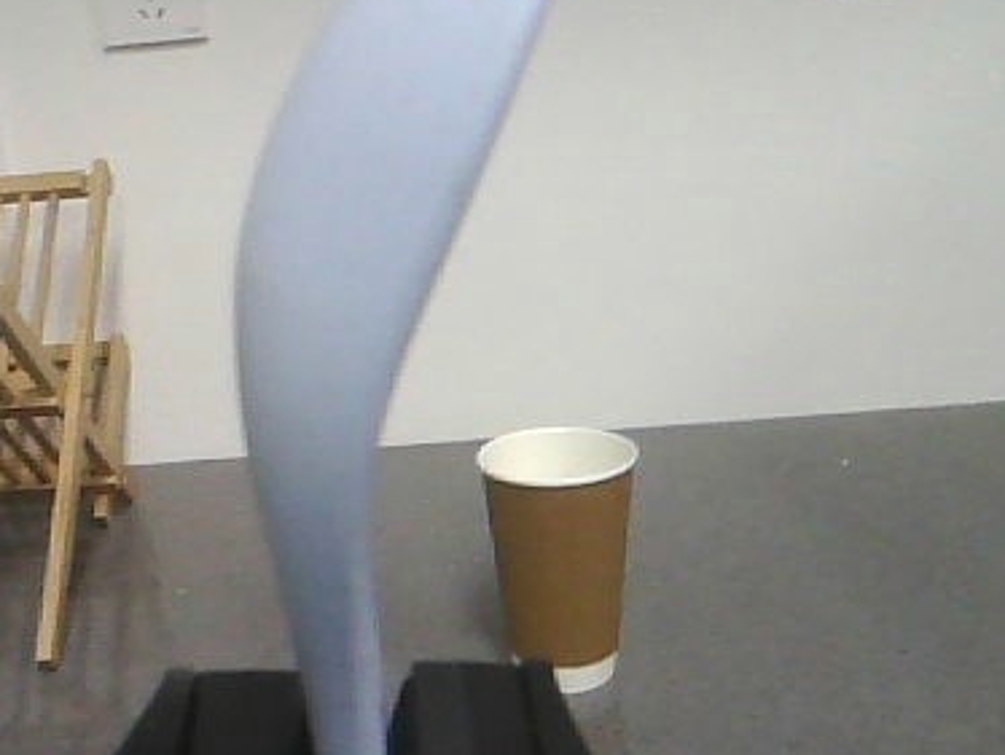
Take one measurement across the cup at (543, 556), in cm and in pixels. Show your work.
Real size ≈ 7.0 cm
Opposite edges: (494, 552), (625, 565)
Apparent size = √((625 - 494)² + (565 - 552)²) = 132 px
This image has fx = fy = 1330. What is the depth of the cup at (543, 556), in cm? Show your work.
Depth = focal length × real size / apparent size = 1330 × 7.0 / 132 = 70.5 cm
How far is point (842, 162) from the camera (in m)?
1.088
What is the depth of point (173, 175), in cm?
110.3
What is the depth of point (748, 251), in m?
1.110
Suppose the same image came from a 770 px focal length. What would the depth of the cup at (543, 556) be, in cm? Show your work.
Depth = focal length × real size / apparent size = 770 × 7.0 / 132 = 40.8 cm
